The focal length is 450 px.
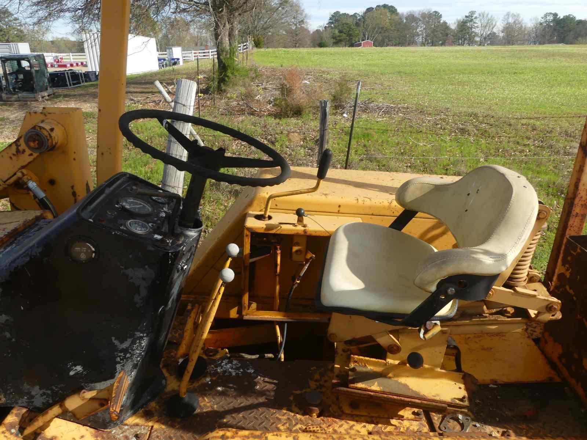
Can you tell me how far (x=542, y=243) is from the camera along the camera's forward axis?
4598 millimetres

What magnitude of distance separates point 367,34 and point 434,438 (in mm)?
61652

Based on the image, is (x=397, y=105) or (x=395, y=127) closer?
(x=395, y=127)

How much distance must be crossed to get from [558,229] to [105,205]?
226 cm

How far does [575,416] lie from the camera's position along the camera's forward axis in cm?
183

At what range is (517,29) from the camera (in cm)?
6056

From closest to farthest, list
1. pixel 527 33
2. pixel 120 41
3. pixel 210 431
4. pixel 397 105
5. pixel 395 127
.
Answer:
pixel 210 431 → pixel 120 41 → pixel 395 127 → pixel 397 105 → pixel 527 33

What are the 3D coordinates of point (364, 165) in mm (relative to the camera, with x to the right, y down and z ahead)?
(1077, -822, 6738)

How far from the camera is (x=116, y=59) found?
1.98m

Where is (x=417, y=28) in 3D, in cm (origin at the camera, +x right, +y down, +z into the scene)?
(1679, -2605, 6056)

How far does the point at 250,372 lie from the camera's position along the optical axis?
1.88 meters

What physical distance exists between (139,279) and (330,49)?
1626 inches

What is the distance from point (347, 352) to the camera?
1854mm

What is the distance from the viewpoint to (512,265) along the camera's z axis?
1688mm

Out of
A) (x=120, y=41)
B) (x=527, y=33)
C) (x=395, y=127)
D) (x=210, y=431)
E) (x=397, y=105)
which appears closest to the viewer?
(x=210, y=431)

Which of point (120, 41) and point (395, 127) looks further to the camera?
point (395, 127)

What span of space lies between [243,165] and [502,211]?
0.87m

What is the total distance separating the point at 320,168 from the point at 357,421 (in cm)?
97

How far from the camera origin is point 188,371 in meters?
1.55

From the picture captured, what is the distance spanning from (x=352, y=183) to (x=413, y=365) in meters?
1.10

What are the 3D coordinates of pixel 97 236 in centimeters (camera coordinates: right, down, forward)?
(-60, 5, 137)

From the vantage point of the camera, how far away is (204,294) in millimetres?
2279

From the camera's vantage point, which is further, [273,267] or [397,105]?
[397,105]
